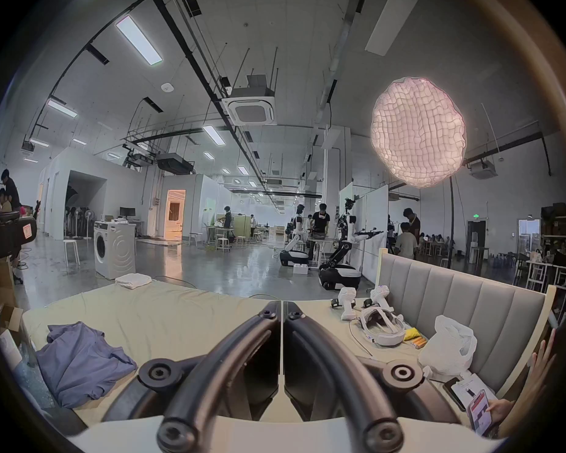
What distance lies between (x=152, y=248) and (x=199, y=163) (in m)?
4.442

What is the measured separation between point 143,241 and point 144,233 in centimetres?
69.7

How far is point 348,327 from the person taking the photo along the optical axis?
765mm

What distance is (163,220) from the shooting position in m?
6.437

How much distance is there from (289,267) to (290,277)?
84.5 centimetres

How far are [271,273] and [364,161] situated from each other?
6501 mm

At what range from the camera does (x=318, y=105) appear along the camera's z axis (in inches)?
191.52

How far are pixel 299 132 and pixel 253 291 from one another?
21.430ft

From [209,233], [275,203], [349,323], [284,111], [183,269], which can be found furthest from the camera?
[275,203]

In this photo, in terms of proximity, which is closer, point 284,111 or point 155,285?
point 155,285

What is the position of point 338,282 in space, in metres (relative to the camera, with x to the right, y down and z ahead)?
(0.877, 0.882, 2.576)

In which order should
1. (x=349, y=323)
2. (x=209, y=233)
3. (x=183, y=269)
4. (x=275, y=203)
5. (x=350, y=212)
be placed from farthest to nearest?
(x=275, y=203)
(x=209, y=233)
(x=183, y=269)
(x=350, y=212)
(x=349, y=323)

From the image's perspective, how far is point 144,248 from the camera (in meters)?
4.288

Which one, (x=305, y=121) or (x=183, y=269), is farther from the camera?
(x=305, y=121)

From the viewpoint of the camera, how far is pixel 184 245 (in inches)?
223.56

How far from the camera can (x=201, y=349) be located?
20.24 inches

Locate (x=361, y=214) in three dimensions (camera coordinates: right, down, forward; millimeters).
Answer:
(1772, -276, 3642)

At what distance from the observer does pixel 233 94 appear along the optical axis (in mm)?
2600

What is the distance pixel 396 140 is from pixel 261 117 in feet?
9.799

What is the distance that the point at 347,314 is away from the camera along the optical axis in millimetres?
842

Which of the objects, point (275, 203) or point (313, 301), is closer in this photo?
point (313, 301)

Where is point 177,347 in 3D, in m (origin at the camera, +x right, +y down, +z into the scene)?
(-0.410, 0.472, 0.485)

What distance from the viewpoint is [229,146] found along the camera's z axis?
687.0cm
